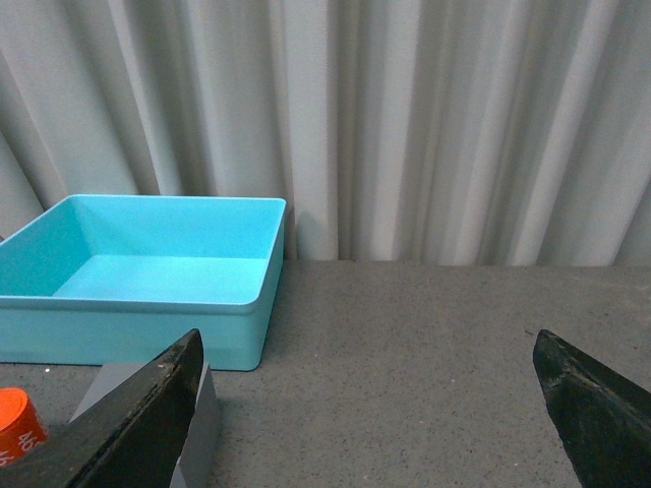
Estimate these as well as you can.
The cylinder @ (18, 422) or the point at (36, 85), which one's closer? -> the cylinder @ (18, 422)
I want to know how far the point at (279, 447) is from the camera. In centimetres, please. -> 35.9 centimetres
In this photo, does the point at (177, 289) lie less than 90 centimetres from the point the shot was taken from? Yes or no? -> yes
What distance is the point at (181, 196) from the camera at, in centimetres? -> 58.2 centimetres
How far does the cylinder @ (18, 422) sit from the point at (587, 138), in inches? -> 27.7 inches
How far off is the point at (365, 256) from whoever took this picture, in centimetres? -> 65.6 centimetres
